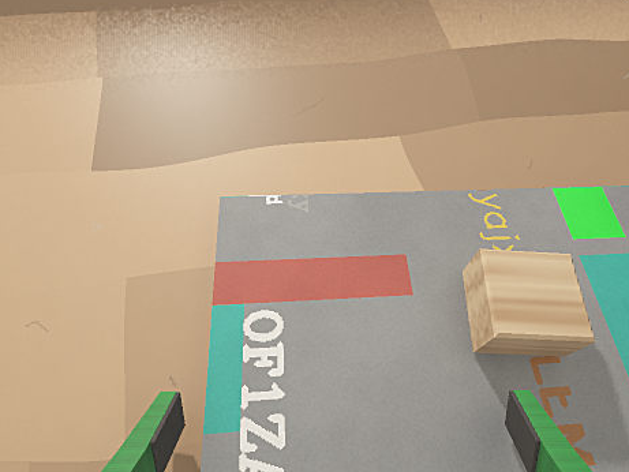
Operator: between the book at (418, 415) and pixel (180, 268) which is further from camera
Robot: Pixel (180, 268)
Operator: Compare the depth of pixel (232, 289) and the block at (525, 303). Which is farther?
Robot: Pixel (232, 289)
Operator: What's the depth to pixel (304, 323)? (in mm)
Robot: Approx. 138 mm
